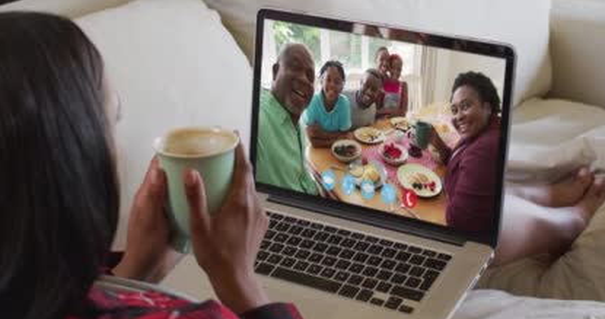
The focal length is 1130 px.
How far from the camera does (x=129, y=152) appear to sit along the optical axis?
1413 millimetres

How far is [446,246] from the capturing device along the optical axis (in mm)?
1309

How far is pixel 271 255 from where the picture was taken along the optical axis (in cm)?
131

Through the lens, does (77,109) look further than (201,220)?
No

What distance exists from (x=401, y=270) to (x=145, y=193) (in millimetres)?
353

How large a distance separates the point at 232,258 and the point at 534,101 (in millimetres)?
1375

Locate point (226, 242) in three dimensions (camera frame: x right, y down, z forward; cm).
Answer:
(-7, 7, 99)

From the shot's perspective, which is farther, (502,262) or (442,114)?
(502,262)

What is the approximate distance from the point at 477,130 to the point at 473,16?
78 centimetres

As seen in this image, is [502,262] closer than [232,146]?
No

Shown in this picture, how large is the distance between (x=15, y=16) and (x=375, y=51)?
0.57 meters

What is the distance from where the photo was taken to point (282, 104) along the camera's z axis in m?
1.38

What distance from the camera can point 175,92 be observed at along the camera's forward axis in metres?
1.50

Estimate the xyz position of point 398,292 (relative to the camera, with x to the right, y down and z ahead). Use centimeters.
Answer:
(10, 14, 123)

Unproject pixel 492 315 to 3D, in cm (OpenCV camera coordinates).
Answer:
(23, 19, 137)

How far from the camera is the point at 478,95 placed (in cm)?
127

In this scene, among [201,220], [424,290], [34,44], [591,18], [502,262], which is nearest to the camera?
[34,44]

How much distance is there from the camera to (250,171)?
101 cm

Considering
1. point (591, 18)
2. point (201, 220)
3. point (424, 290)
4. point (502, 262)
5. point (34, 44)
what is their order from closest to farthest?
point (34, 44)
point (201, 220)
point (424, 290)
point (502, 262)
point (591, 18)

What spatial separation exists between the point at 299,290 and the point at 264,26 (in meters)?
0.34

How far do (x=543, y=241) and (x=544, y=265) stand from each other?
37 mm

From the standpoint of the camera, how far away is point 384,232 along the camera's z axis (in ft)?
4.41

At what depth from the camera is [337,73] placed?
4.38ft
